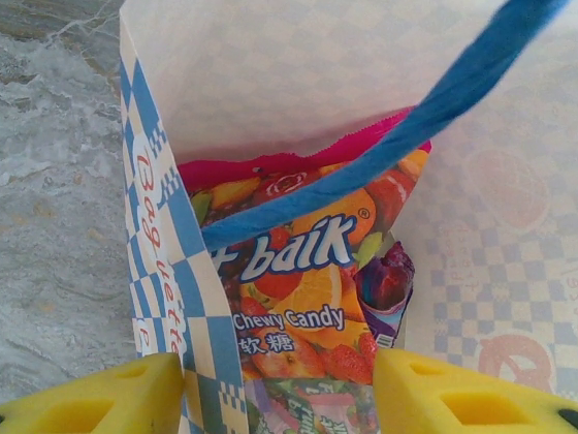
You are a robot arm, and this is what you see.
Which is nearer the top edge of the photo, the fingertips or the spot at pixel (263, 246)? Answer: the spot at pixel (263, 246)
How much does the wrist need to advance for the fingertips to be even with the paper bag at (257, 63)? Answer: 11.9 centimetres
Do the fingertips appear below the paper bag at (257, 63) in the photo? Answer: yes
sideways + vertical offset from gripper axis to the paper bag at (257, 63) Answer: 0.8 centimetres left and 5.7 centimetres up
